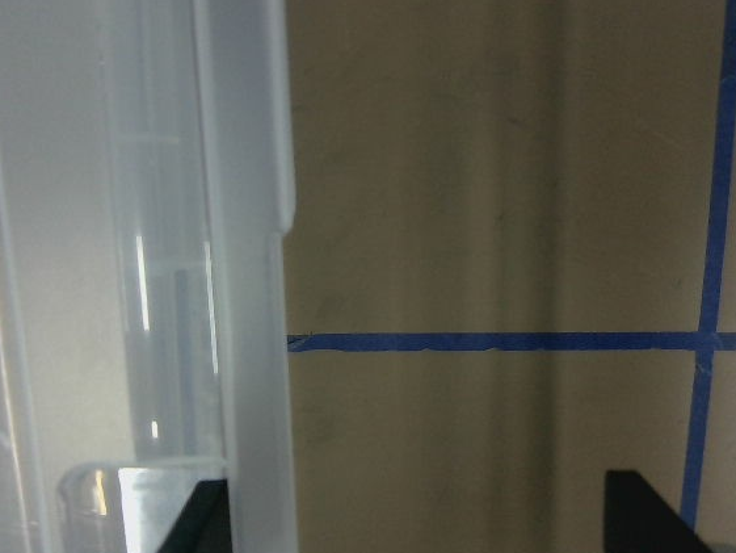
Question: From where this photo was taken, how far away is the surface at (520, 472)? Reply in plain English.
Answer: The z-distance from the camera to the surface at (520, 472) is 338 millimetres.

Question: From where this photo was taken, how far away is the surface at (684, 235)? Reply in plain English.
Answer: The z-distance from the camera to the surface at (684, 235) is 316 millimetres.

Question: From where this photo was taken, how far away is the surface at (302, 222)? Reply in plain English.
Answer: The z-distance from the camera to the surface at (302, 222) is 311 millimetres.

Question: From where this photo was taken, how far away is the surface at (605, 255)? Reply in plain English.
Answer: The z-distance from the camera to the surface at (605, 255) is 317 millimetres.

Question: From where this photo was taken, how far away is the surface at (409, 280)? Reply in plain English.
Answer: The z-distance from the camera to the surface at (409, 280) is 318 millimetres.

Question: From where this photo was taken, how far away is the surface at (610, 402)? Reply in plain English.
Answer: The z-distance from the camera to the surface at (610, 402) is 332 millimetres.

